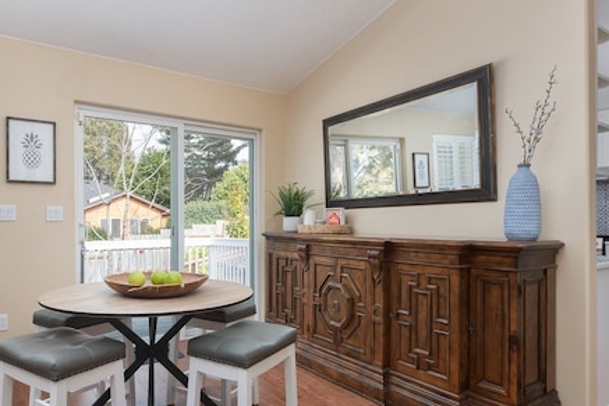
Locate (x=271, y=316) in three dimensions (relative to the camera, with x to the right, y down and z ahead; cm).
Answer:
(-31, 103, 375)

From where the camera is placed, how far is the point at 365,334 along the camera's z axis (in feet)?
9.12

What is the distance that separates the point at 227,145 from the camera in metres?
4.15

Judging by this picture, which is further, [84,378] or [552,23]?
[552,23]

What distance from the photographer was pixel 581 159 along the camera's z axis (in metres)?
2.39

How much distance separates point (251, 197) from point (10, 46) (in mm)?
2369

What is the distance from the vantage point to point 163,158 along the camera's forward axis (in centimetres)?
368

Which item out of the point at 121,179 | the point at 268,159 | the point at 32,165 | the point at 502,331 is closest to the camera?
the point at 502,331

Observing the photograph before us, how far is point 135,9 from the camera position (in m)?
2.89

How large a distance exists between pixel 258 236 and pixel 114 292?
232cm

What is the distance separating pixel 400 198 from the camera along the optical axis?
10.7 ft

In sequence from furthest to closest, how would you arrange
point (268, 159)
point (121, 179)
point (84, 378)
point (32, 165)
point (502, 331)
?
point (268, 159) → point (121, 179) → point (32, 165) → point (502, 331) → point (84, 378)

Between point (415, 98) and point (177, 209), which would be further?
point (177, 209)

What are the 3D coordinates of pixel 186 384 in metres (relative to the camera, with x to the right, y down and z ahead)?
(-0.57, 0.88, 1.91)

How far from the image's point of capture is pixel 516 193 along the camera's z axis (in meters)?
2.42

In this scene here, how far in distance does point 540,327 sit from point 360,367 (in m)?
1.04

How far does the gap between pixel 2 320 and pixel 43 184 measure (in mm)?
1037

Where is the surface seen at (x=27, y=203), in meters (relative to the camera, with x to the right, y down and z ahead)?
(-2.05, 0.00, 2.88)

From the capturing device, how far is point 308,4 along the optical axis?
10.6 feet

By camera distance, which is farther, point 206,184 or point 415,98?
point 206,184

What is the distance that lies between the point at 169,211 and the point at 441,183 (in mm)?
2245

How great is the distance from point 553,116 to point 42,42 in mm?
3383

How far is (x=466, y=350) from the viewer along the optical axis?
235 centimetres
